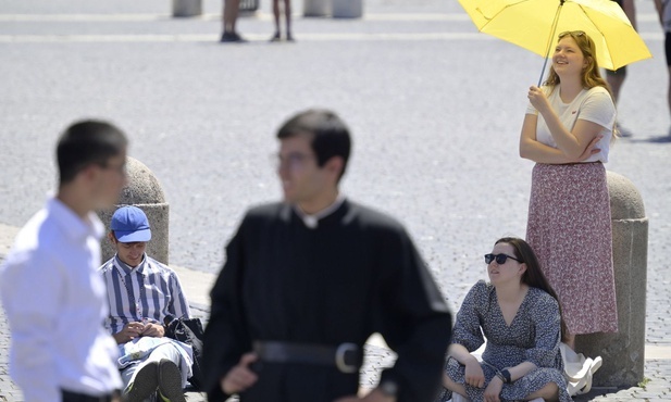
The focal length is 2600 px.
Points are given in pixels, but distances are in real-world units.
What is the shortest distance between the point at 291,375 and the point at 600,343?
18.9 feet

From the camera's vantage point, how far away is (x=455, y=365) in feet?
36.6

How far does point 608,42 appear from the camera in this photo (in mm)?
11805

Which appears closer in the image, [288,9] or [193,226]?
[193,226]

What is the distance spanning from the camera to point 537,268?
36.2ft

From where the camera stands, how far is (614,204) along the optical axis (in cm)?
1206

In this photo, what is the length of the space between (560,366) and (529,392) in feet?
1.16

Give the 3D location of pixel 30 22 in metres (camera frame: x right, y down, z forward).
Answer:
(-5.63, -3.31, 48.16)

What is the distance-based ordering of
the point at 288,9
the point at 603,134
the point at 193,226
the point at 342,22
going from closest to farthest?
1. the point at 603,134
2. the point at 193,226
3. the point at 288,9
4. the point at 342,22

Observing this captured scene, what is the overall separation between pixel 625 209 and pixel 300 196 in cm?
577

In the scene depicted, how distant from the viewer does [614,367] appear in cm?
1217

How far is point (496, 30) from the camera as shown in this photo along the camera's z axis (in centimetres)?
1205

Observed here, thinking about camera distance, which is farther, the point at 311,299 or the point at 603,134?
the point at 603,134

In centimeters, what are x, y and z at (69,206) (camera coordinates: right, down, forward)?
(-64, 1, 630)

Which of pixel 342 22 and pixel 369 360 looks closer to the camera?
pixel 369 360

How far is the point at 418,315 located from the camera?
21.4 ft

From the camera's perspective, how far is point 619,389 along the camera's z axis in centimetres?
1212

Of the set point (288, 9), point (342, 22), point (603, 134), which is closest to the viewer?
point (603, 134)

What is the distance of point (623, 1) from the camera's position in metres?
26.5

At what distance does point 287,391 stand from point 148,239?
14.8 ft

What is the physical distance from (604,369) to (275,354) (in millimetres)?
5840

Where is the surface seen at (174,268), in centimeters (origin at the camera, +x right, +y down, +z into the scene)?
(-100, 42, 1625)

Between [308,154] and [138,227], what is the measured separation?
457 centimetres
